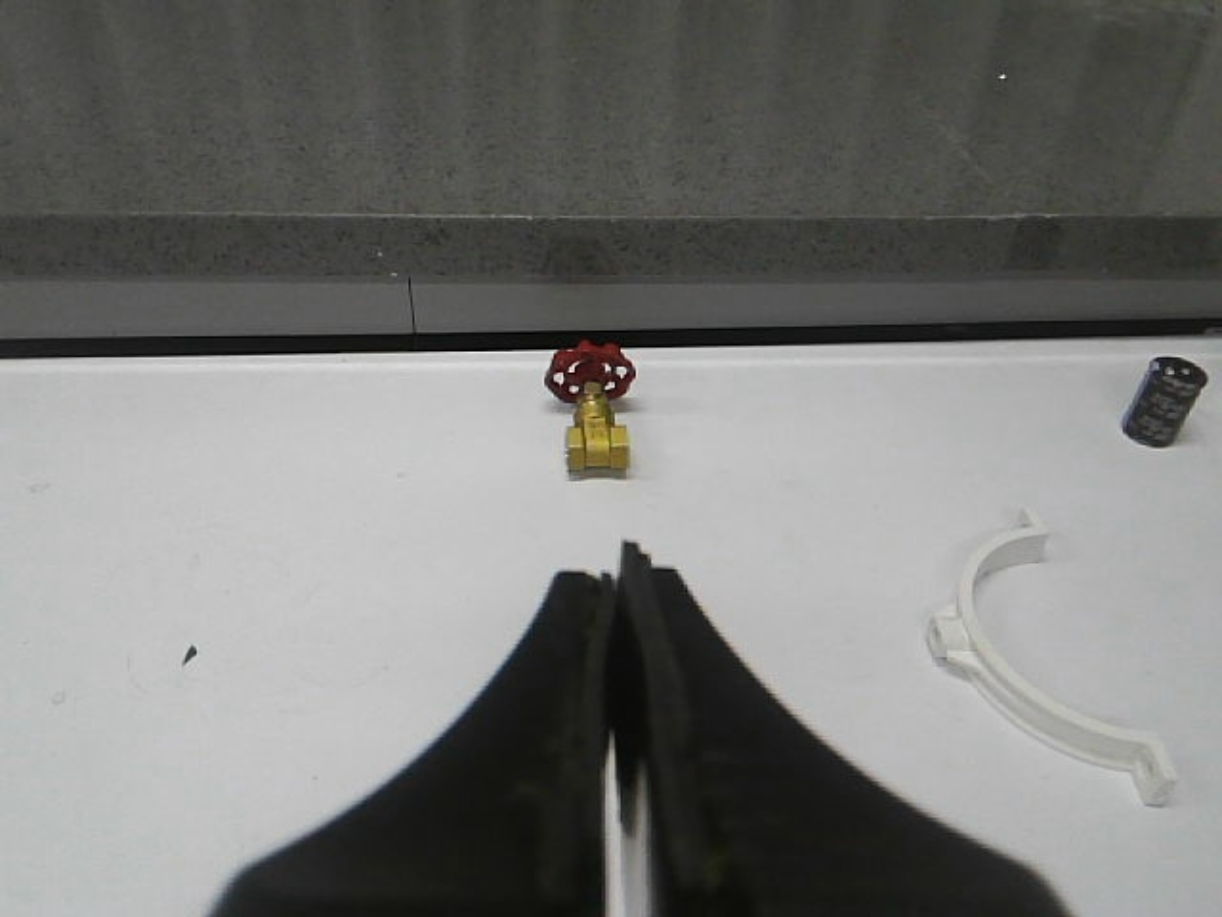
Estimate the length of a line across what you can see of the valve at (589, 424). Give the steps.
Actual span ~ 7.1 cm
Edge pixels: (589, 342), (589, 469)
Apparent span = 469 - 342 = 127 px
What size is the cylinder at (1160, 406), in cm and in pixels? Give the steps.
Actual span ~ 5.3 cm
Edge pixels: (1142, 443), (1184, 360)
Apparent span = sqrt((1184 - 1142)**2 + (443 - 360)**2) = 93 px
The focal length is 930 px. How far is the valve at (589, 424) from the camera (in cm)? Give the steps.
Depth = focal length * actual span / apparent span = 930 * 7.1 / 127 = 52.0 cm
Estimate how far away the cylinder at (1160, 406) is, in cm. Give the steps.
Depth = focal length * actual span / apparent span = 930 * 5.3 / 93 = 53.0 cm
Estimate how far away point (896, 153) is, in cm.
62.3
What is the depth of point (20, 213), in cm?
51.5
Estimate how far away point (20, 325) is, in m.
0.57
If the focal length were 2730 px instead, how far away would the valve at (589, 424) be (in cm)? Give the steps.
Depth = focal length * actual span / apparent span = 2730 * 7.1 / 127 = 152.6 cm
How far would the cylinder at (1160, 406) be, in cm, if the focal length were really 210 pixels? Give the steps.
Depth = focal length * actual span / apparent span = 210 * 5.3 / 93 = 12.0 cm
